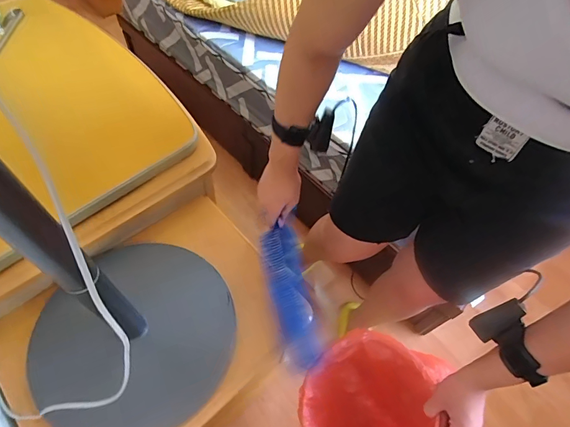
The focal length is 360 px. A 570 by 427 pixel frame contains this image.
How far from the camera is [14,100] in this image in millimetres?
739

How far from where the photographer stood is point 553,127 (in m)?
0.359

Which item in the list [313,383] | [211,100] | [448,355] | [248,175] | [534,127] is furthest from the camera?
[248,175]

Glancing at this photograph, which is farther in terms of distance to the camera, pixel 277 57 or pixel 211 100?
pixel 211 100

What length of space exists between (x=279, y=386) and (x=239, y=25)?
3.650 feet

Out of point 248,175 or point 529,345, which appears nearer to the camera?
point 529,345

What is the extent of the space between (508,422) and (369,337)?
78.7 centimetres

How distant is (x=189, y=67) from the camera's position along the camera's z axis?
53.73 inches

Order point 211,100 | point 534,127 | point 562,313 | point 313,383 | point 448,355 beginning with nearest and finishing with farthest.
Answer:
point 534,127 < point 562,313 < point 313,383 < point 448,355 < point 211,100

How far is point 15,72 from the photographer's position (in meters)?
0.752

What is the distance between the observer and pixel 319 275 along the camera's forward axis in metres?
1.223

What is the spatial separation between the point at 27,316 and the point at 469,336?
1136mm

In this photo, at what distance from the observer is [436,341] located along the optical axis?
113.0cm

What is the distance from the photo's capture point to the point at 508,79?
13.57 inches

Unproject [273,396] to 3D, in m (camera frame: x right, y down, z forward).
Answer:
(-0.033, 0.521, 1.025)

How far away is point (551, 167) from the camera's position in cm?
40.0

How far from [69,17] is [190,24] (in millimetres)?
398

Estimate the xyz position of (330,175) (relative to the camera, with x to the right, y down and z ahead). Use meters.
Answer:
(0.136, -0.115, 1.087)

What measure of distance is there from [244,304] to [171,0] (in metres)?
1.085

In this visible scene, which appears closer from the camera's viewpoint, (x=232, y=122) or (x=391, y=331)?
(x=391, y=331)

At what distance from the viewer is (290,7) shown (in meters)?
1.071

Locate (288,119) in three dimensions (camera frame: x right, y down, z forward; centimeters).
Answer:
(0.5, -14.0, 53.4)

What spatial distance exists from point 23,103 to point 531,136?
89.6 cm
